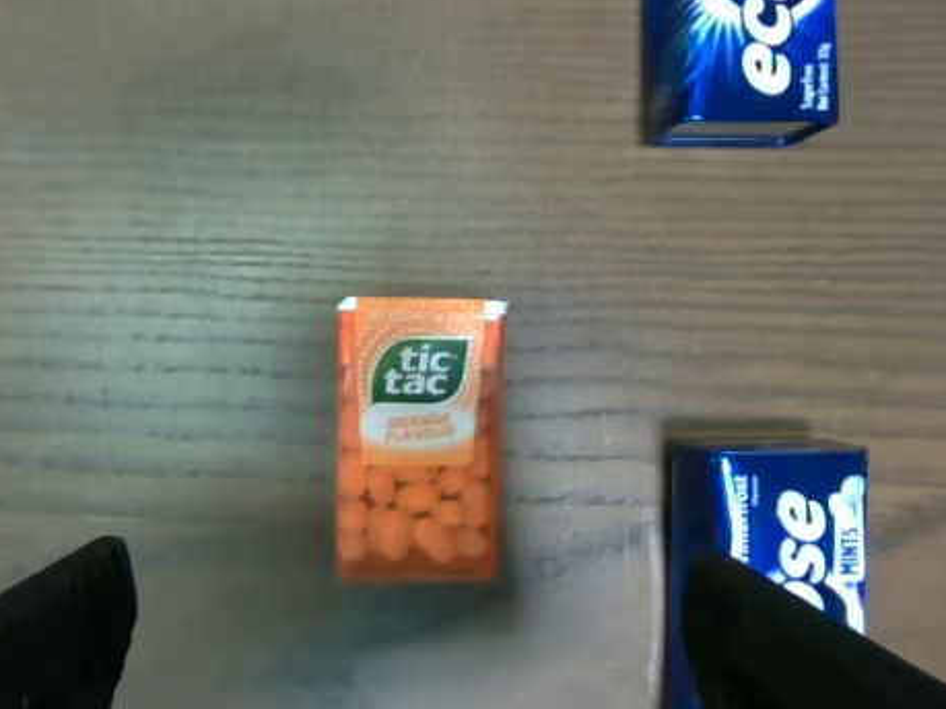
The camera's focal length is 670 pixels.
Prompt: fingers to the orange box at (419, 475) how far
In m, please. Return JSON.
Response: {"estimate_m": 0.059}

